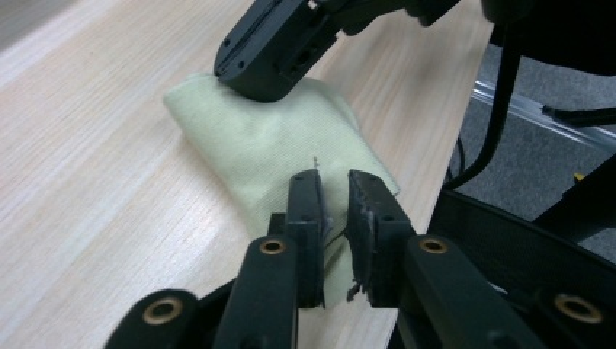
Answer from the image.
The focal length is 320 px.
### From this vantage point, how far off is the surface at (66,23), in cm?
15.9 centimetres

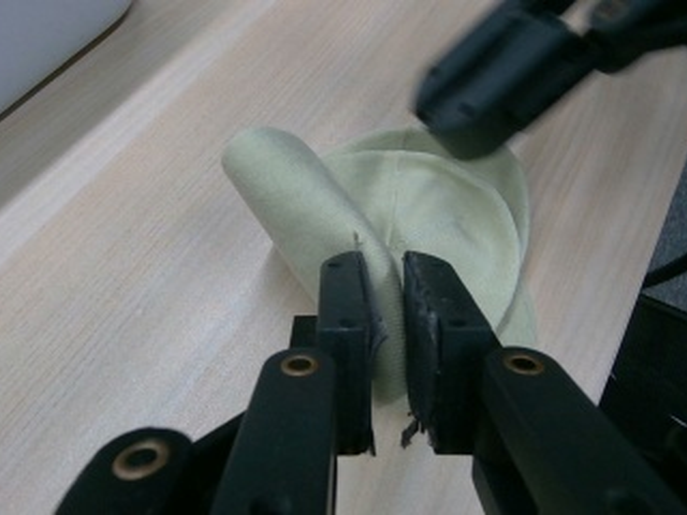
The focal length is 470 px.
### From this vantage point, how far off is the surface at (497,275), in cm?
13.2 centimetres

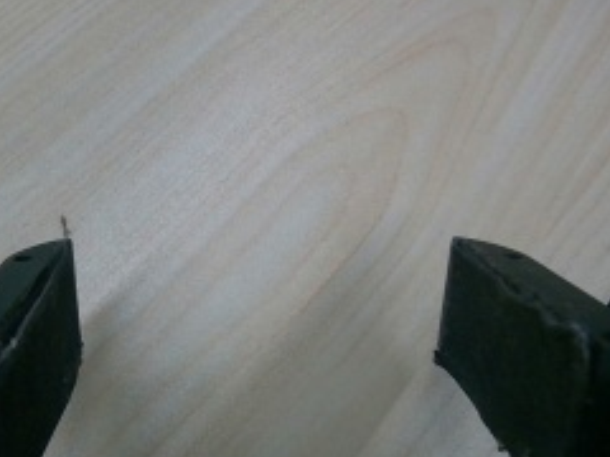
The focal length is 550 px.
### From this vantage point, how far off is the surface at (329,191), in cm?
13.1 centimetres

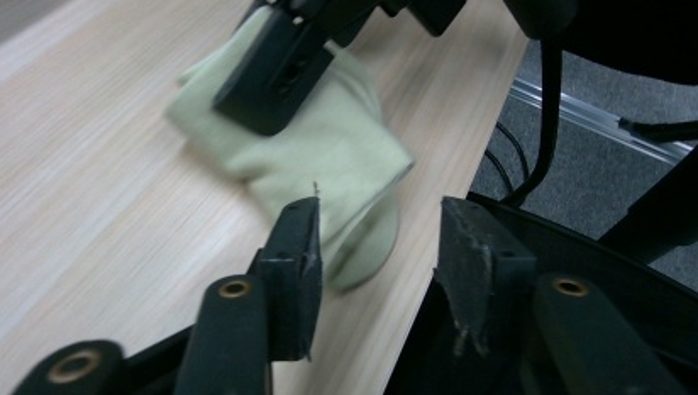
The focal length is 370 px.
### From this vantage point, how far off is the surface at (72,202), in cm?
13.4 centimetres

